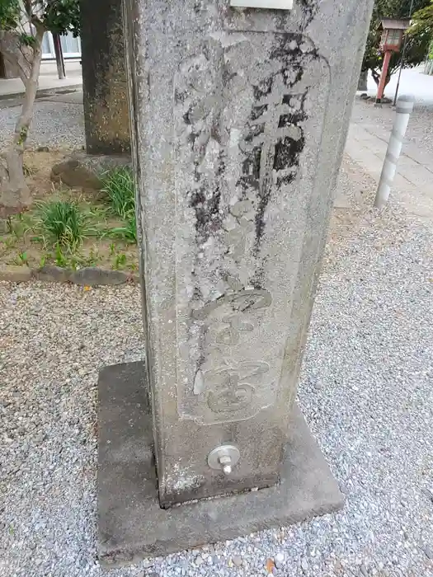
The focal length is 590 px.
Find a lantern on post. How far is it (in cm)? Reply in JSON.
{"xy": [390, 45], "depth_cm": 452.7}
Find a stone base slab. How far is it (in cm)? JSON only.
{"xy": [195, 518], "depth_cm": 127.2}
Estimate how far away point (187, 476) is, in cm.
126.9
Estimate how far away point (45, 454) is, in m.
1.388
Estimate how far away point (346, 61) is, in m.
1.015
